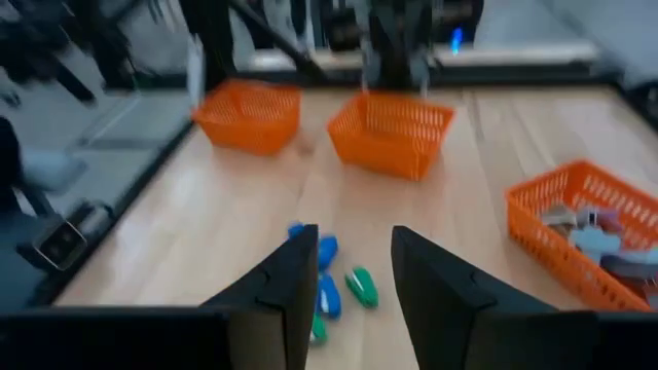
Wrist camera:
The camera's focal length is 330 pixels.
Q1. how far away is point (460, 36) from the camera in this shot
A rough figure will do.
A1. 0.43 m.

Q2. From the viewpoint of this shot, is point (206, 223) under 0.7 m away? Write 1 for yes and 0 for no.
A2. 1

Q3. Please report the distance between the lens and point (630, 155). A rough figure will do.
A3. 0.44 m.

Q4. whether point (401, 177) is farther from the viewer than point (280, 67)
Write 1 for yes and 0 for no.
A4. 0

Q5. How far does the camera sit from point (529, 96)? A rough figure will do.
A5. 0.57 m.

Q6. Would you say point (640, 113) sits under 0.3 m away from the camera? Write 1 for yes and 0 for no.
A6. 0

